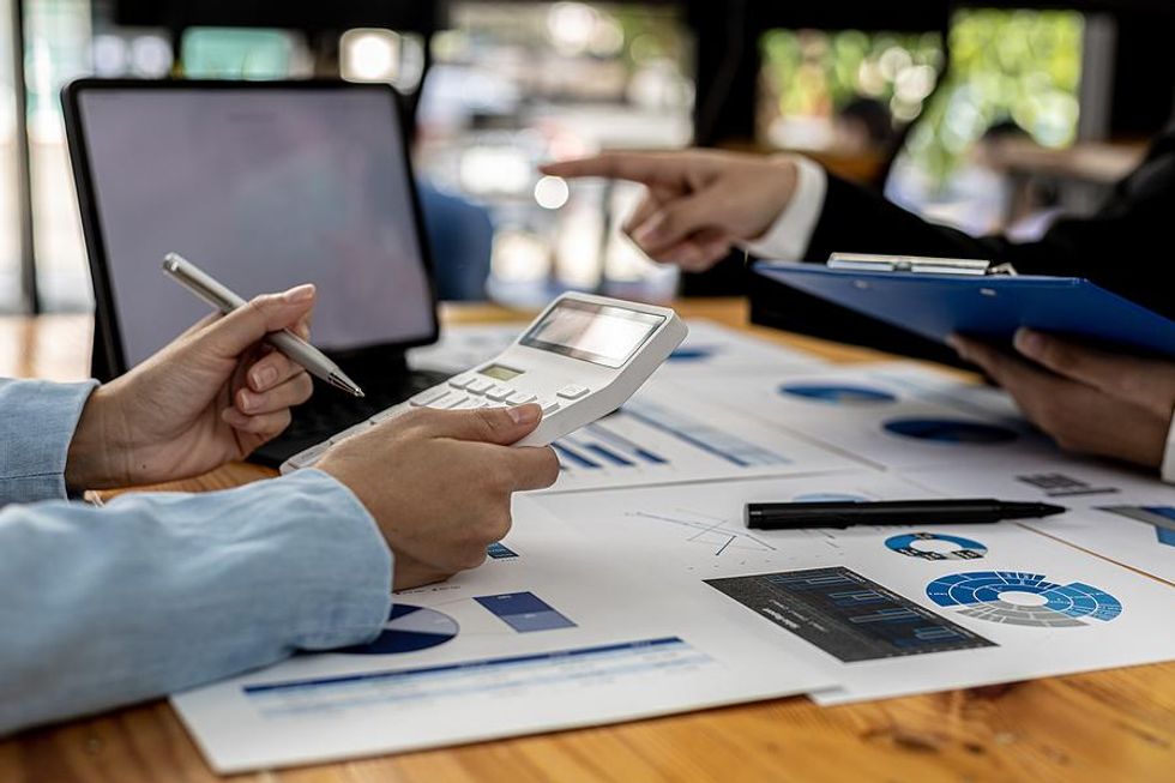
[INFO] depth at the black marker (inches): 39.1
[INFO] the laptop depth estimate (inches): 46.8
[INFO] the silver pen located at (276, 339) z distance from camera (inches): 39.0
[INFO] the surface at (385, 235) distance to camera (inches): 49.4
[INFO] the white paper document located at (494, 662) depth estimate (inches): 32.1
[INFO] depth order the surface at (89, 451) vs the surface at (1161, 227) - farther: surface at (1161, 227)
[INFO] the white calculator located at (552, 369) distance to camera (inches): 38.2
